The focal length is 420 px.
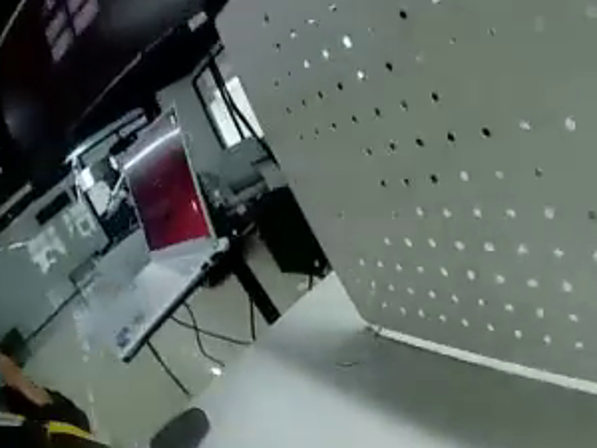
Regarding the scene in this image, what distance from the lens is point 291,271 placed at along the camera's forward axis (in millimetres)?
3047

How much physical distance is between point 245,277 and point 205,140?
217.61 inches

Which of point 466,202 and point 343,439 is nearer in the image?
point 466,202

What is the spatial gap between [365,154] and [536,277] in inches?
5.91

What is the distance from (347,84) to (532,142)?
136 millimetres

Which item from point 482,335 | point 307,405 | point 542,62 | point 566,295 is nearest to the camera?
point 542,62

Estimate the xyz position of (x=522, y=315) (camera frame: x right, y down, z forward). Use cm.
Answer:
(15.6, 6.4, 26.2)

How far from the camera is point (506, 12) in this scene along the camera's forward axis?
16.4cm

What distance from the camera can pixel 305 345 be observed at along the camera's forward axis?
521 millimetres

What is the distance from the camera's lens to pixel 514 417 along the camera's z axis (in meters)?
0.263

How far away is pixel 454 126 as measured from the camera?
8.90 inches

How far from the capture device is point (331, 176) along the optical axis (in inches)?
14.05

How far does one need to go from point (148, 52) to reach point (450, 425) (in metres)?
0.616

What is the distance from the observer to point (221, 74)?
6.349 meters

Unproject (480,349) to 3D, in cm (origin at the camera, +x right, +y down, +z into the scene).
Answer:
(15.3, 10.8, 32.4)

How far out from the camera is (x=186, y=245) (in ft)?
2.561

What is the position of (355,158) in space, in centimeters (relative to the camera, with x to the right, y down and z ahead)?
(4.2, -5.0, 31.8)

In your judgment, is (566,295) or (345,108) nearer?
(566,295)

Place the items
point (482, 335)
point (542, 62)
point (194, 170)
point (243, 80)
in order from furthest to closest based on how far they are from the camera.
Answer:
point (194, 170) → point (243, 80) → point (482, 335) → point (542, 62)

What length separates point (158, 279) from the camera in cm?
77.1

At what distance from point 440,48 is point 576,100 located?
0.079m

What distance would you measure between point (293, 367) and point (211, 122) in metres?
6.210

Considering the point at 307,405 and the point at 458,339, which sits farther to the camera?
the point at 307,405
